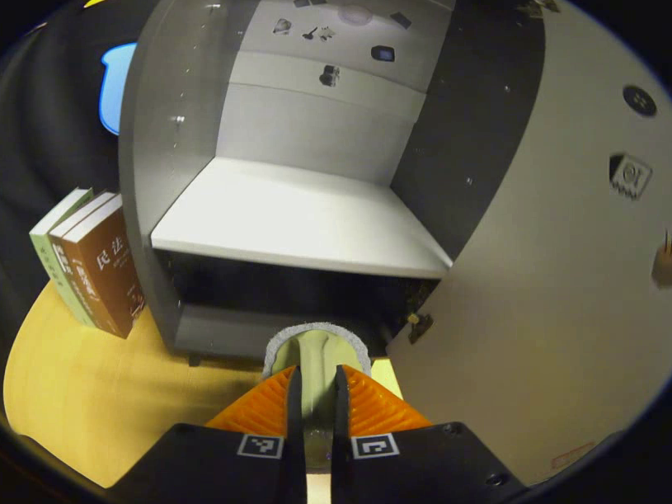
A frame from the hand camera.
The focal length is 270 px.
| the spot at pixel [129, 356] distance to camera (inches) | 13.5 |
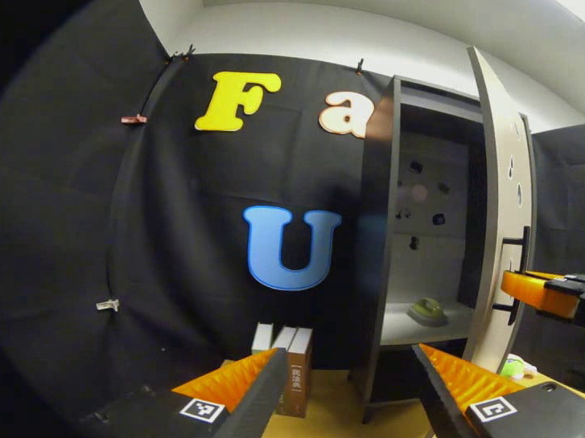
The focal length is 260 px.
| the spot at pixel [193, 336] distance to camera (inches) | 32.2 |
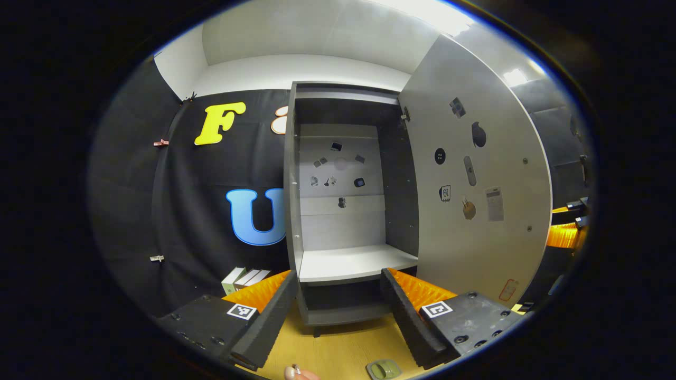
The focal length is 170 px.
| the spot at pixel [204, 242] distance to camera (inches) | 25.3 |
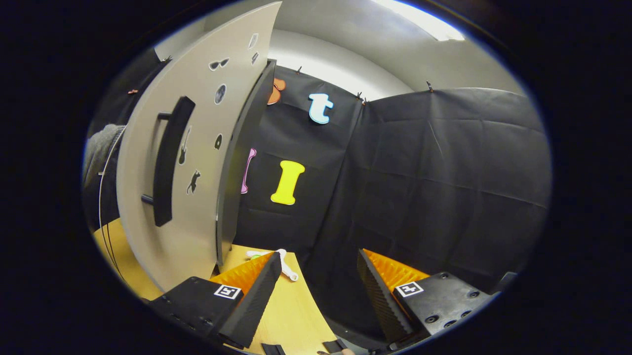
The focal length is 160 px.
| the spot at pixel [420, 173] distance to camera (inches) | 25.4 |
